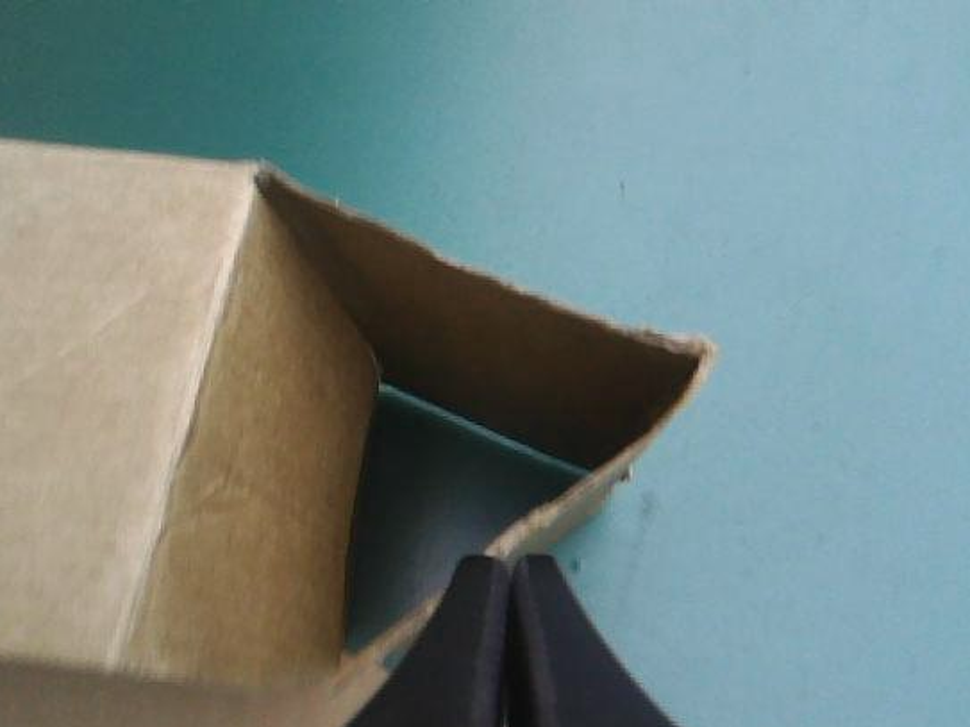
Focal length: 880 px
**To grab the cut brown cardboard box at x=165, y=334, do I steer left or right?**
left

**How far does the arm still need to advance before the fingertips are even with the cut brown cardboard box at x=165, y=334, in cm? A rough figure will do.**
6 centimeters

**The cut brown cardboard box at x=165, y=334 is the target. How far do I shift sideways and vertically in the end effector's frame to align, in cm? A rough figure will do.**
left 7 centimeters; up 2 centimeters

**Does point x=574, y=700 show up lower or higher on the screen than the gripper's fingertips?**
lower

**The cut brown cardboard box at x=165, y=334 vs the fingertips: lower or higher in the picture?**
higher

